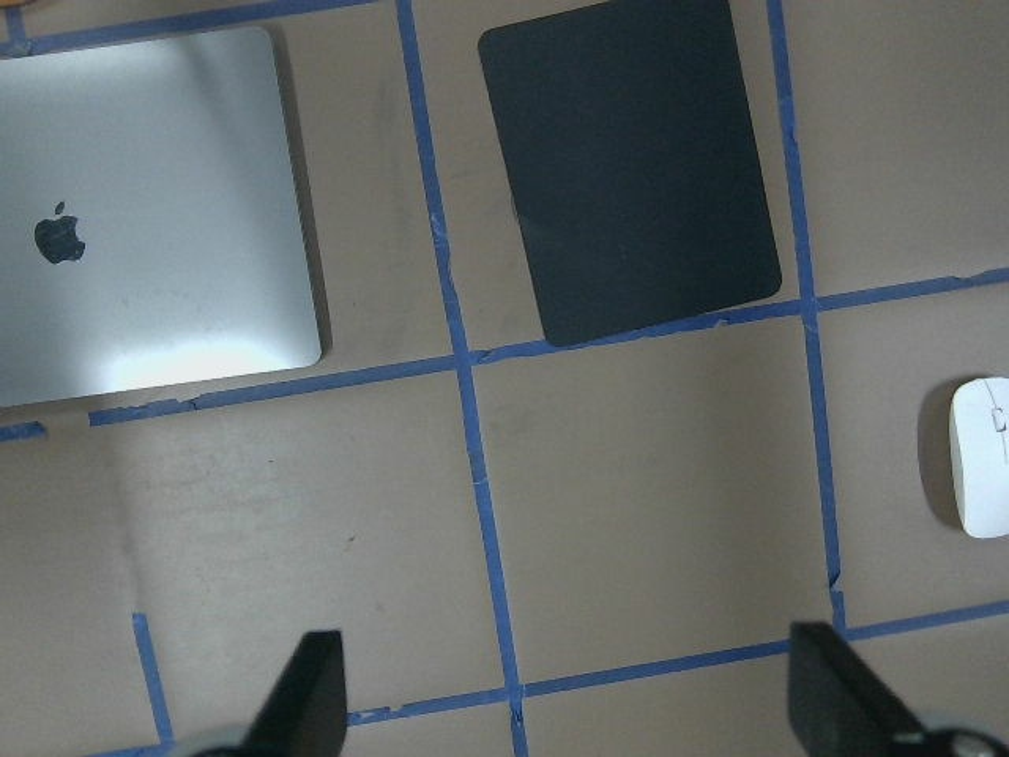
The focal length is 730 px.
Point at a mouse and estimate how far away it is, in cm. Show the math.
Position in the image: (979, 409)
Opposite edges: (979, 379), (979, 536)
Span in the image = 536 - 379 = 157 px
Real span ≈ 10.9 cm
Depth = focal length * real span / span in the image = 730 * 10.9 / 157 = 50.7 cm
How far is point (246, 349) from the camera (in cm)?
47.1
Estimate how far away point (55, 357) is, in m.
0.464
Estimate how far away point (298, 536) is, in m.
0.494
